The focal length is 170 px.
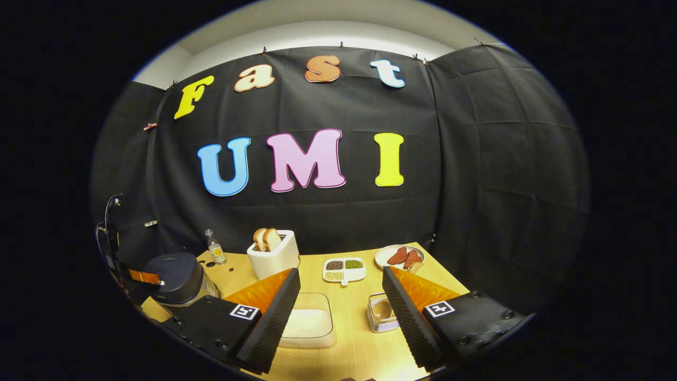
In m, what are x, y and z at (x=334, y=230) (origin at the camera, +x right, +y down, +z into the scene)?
(-0.022, 0.210, 0.844)

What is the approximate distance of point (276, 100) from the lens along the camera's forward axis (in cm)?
69.7

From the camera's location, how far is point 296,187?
0.79m

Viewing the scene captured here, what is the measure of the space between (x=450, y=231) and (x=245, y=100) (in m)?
1.48

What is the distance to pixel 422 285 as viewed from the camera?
0.305 feet

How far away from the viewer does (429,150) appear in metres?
0.91

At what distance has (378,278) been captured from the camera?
51.7cm

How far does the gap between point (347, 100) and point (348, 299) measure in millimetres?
993

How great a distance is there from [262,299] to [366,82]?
109.8 cm

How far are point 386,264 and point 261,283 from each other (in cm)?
60.0

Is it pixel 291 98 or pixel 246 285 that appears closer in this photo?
pixel 246 285

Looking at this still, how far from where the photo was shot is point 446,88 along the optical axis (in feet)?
2.53

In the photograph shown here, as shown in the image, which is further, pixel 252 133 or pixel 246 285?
pixel 252 133

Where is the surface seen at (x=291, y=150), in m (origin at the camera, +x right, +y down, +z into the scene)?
(-0.221, -0.234, 0.752)

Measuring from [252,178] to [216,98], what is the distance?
61.2 centimetres

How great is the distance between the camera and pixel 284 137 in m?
0.74

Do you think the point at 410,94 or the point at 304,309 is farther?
the point at 410,94

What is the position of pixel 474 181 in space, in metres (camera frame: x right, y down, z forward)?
(0.766, -0.081, 0.730)

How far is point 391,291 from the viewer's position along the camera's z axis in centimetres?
10.5

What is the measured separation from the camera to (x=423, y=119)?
88.8cm

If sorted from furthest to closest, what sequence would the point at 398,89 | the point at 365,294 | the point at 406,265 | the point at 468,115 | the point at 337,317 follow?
the point at 398,89 > the point at 468,115 > the point at 406,265 > the point at 365,294 > the point at 337,317

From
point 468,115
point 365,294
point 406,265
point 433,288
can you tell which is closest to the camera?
point 433,288

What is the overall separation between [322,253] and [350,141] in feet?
2.21
